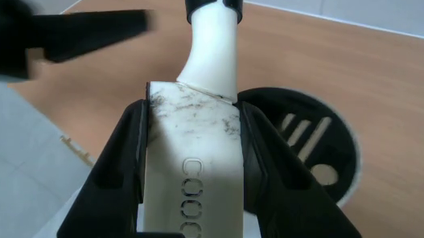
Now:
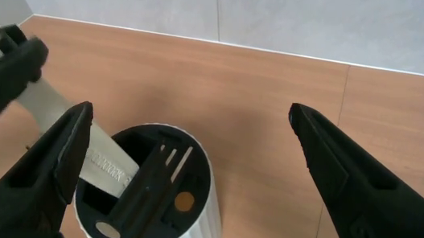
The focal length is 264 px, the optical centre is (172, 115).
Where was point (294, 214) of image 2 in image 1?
[409, 216]
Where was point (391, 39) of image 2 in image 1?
out of view
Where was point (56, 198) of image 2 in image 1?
on the gripper
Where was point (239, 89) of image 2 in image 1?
[342, 70]
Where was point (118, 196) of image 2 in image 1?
hidden
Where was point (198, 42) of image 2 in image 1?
[294, 14]
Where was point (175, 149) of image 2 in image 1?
[308, 121]
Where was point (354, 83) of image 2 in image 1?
out of view
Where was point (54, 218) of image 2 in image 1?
on the gripper
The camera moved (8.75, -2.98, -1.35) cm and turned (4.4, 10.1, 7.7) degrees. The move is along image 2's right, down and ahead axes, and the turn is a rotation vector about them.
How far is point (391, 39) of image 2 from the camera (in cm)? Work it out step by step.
Same point in image 1: out of view, so can't triangulate
Depth ≈ 54.6 cm
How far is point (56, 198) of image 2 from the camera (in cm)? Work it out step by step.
Same point in image 1: it moves with the camera, so can't triangulate
Depth ≈ 8.4 cm
